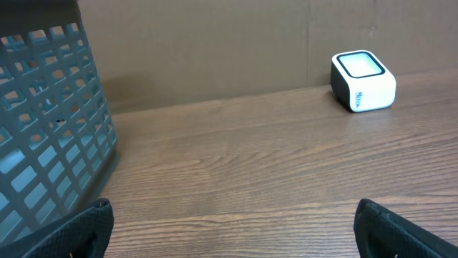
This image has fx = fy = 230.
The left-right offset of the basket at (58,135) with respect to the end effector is 205 millimetres to the left.
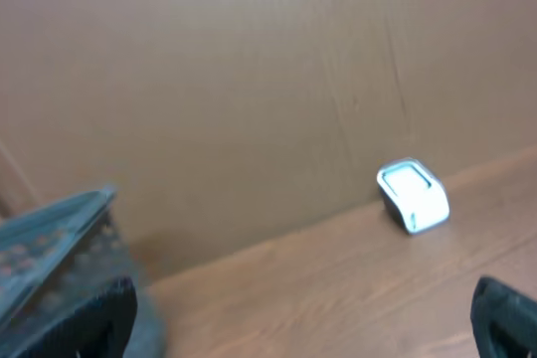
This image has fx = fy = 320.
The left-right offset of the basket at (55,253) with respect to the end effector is 237 millimetres to the left.
